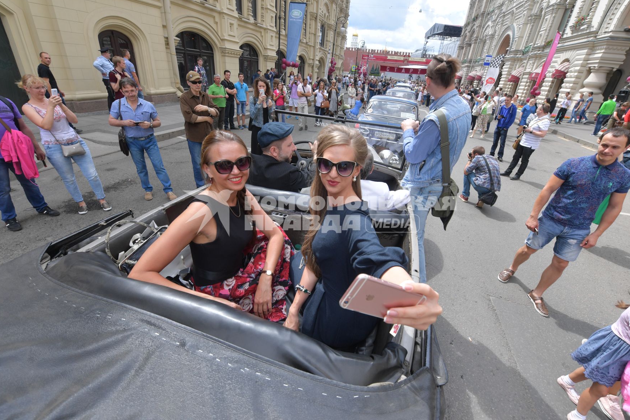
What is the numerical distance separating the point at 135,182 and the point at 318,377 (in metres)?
5.91

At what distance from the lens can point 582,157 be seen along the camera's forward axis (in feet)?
8.54

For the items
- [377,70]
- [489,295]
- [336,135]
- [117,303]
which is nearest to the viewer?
[117,303]

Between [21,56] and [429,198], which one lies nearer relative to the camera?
[429,198]

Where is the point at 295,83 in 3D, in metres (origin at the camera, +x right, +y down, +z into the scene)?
(-0.87, -5.78, 12.99)

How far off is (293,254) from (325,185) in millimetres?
1019

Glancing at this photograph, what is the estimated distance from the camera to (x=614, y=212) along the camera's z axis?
2638 mm

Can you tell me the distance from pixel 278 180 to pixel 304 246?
4.49 ft

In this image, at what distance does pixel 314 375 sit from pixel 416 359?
2.20 ft

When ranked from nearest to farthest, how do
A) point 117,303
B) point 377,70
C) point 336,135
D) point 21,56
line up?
point 117,303 < point 336,135 < point 21,56 < point 377,70

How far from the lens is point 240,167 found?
1.92m

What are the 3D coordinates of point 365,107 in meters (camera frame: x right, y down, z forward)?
(1.55, -3.11, 8.58)

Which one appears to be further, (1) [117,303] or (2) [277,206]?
(2) [277,206]

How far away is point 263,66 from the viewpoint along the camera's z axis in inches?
840

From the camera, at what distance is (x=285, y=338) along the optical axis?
1.17m

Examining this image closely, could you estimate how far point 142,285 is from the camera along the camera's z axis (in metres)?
1.33

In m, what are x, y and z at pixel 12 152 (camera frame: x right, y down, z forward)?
(-3.82, -0.71, 3.61)

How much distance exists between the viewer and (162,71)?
12659 mm

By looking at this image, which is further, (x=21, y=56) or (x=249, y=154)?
(x=21, y=56)

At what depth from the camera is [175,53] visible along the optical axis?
43.8ft

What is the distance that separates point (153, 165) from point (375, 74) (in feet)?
211

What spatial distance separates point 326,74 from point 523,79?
22500 mm

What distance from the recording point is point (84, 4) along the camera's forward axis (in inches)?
372
